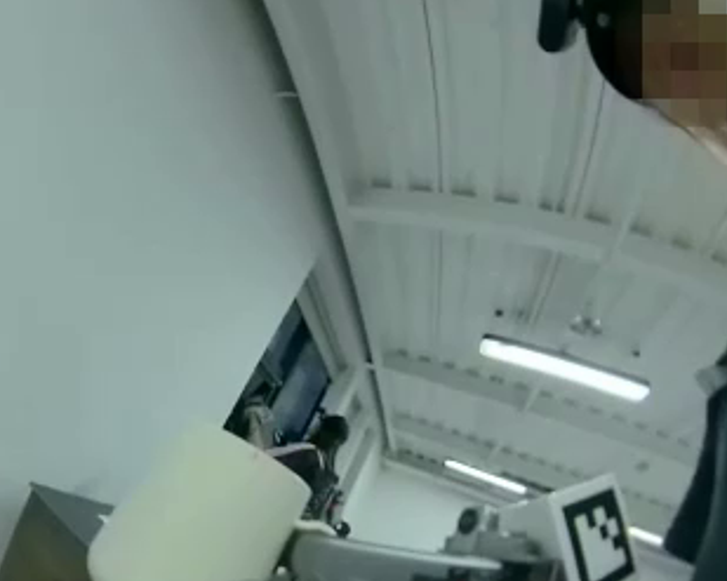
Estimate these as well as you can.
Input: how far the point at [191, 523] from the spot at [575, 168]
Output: 83.5 in
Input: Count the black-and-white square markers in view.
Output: There is one black-and-white square marker in view.
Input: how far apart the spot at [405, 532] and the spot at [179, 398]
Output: 165.8 in
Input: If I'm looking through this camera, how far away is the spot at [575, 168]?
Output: 69.3 in
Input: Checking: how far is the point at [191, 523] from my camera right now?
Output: 4.3 in
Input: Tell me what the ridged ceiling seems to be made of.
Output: The ridged ceiling seems to be made of white-painted metal.
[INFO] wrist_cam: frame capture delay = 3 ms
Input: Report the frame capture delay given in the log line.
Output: The frame capture delay is 3 ms.
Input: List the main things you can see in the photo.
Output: I can see a pale wall, a white ceiling with lights, a cream rounded object, a black-and-white square marker and parts of people.
